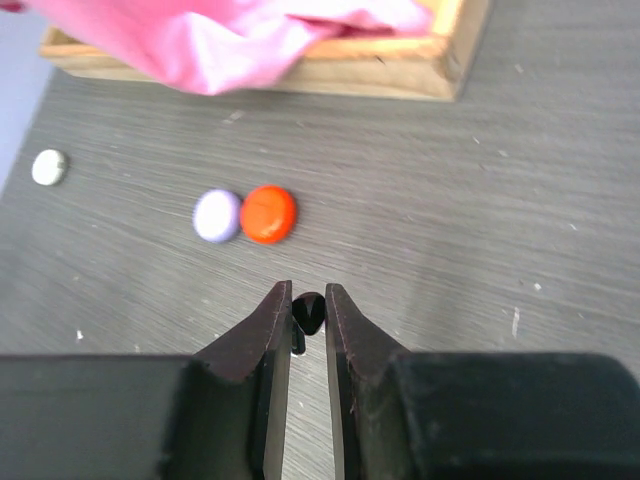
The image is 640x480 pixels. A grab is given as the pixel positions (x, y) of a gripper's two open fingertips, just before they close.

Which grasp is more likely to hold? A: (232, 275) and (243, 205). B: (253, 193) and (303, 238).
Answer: B

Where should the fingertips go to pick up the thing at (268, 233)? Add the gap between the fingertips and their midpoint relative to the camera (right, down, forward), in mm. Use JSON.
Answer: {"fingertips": [[256, 255], [295, 181]], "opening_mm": 70, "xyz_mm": [-33, -22, 331]}

